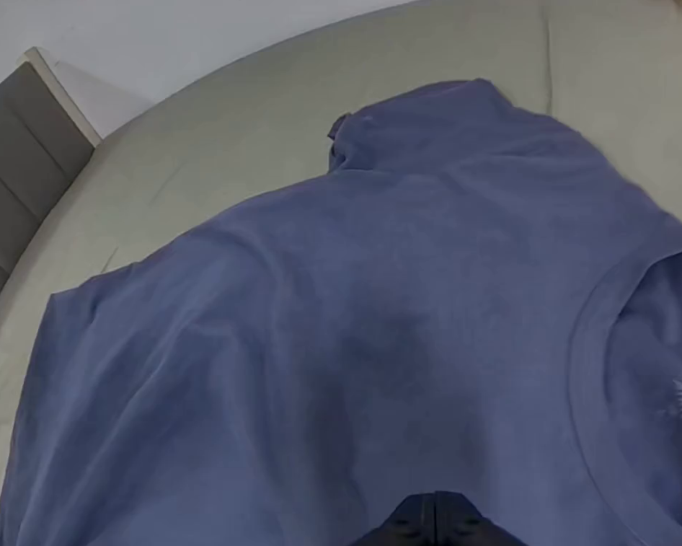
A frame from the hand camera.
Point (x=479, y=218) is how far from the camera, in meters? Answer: 0.262 m from the camera.
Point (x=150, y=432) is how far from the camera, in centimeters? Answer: Roughly 25.1 cm.
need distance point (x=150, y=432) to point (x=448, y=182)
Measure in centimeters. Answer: Roughly 27.6 cm.
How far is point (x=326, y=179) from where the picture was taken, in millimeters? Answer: About 351 mm.
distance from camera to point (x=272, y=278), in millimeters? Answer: 292 mm.
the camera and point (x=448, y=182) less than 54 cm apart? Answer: yep
